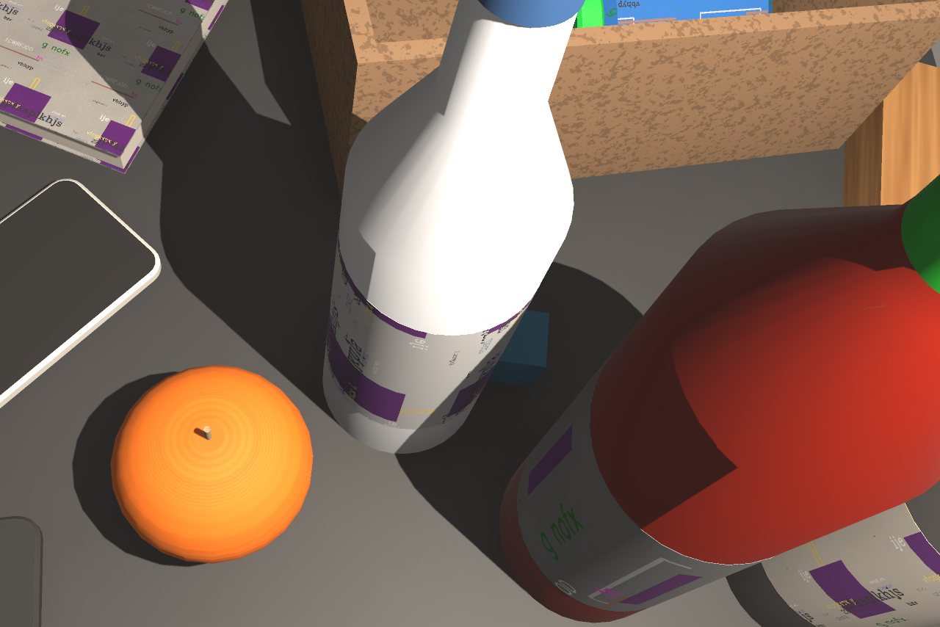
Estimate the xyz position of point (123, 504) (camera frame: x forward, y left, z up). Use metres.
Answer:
(0.402, 0.138, -0.076)

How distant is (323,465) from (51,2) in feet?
0.936

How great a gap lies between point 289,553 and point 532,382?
14.3 centimetres

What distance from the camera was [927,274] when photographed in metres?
0.211

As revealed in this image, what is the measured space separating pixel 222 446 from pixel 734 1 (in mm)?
348

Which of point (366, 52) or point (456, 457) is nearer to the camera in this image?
point (366, 52)

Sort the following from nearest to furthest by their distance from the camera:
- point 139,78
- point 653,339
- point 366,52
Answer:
point 653,339 → point 366,52 → point 139,78

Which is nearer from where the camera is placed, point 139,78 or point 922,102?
point 139,78

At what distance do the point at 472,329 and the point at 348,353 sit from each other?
0.076 meters

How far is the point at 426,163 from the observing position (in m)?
0.289

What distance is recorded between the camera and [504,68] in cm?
25.1

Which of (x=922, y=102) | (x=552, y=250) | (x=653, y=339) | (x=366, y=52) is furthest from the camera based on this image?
(x=922, y=102)

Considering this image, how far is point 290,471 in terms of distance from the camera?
408 mm

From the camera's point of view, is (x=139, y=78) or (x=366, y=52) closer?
(x=366, y=52)

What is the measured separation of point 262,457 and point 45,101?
23.5 centimetres

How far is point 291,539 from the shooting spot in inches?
18.04

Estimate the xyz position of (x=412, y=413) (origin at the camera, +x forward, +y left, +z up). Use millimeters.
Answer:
(427, 24, -42)

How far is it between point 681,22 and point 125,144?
0.907 ft

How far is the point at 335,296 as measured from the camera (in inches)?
15.16

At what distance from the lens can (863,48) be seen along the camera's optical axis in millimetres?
504

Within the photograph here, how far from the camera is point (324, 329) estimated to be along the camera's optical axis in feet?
1.646

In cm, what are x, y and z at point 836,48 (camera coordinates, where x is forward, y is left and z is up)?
(49.8, -18.1, 13.1)

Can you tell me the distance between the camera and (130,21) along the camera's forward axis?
53.4cm
